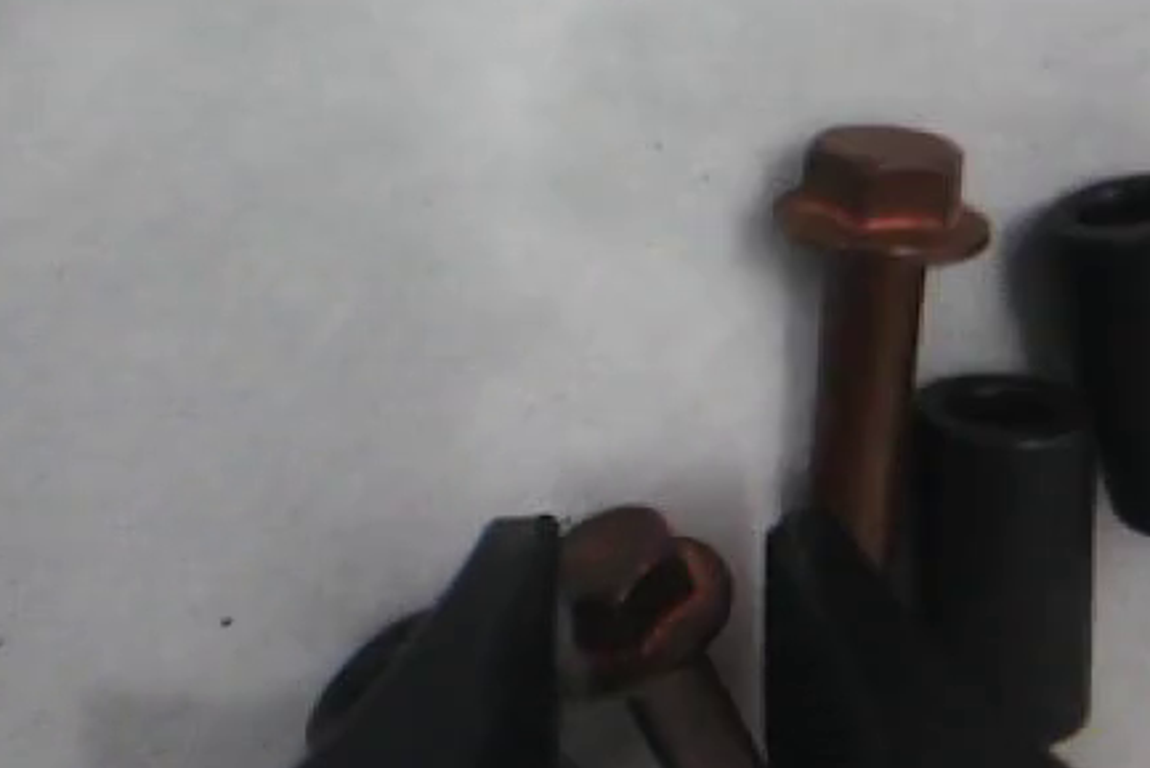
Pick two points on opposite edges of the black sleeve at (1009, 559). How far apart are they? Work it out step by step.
Actual size: about 1.7 cm
Opposite edges: (914, 559), (1092, 559)
Size in pixels = 1092 - 914 = 178 px
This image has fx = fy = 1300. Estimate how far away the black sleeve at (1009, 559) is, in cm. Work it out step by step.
Depth = focal length * actual size / size in pixels = 1300 * 1.7 / 178 = 12.4 cm
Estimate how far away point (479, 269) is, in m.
0.128
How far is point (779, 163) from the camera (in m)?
0.130
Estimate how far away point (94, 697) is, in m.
0.132
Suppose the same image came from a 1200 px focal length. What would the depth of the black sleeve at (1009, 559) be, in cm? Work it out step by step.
Depth = focal length * actual size / size in pixels = 1200 * 1.7 / 178 = 11.5 cm
